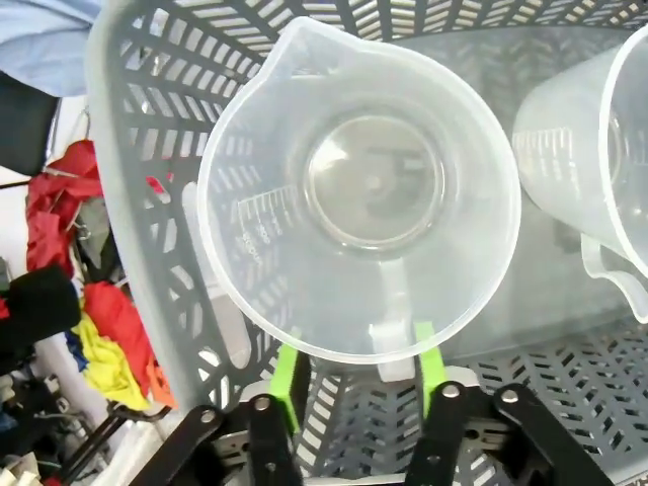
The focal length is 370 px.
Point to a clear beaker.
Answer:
(365, 193)

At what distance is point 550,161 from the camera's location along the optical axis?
12.9cm

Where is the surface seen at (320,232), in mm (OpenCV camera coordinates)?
(-3, -9, 201)

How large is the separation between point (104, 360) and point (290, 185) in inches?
50.28

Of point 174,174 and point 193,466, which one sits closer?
point 193,466

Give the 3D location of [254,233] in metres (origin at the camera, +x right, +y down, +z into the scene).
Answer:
(-0.028, -0.006, 0.144)

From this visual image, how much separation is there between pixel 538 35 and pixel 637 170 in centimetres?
10.8

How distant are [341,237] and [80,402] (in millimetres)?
2198

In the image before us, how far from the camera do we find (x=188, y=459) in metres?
0.083

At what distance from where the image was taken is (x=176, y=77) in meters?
0.140

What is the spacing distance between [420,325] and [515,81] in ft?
0.510

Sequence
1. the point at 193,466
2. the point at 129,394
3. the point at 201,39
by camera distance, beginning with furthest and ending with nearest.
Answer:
the point at 129,394 → the point at 201,39 → the point at 193,466

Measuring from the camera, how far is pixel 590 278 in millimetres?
197

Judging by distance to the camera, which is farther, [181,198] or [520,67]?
[520,67]

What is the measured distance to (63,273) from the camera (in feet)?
3.356

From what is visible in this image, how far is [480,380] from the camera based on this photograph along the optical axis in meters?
0.197

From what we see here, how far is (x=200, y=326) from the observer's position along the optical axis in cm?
13.8

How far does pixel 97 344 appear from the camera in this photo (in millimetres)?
1110
